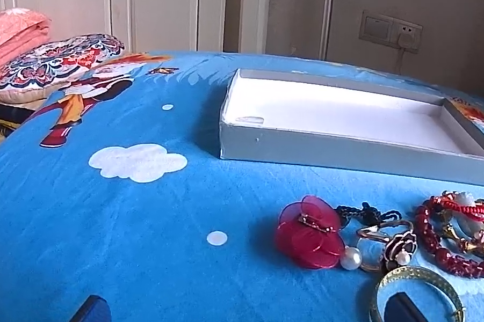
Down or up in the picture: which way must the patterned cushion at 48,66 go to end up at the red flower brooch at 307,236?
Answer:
down
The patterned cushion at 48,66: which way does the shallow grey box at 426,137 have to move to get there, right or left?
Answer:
left
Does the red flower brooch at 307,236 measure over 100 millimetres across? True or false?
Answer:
false
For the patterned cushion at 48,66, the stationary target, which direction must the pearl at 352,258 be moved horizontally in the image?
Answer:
left
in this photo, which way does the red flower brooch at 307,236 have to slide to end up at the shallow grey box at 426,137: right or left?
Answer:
right
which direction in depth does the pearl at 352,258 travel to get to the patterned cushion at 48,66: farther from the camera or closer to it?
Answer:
farther
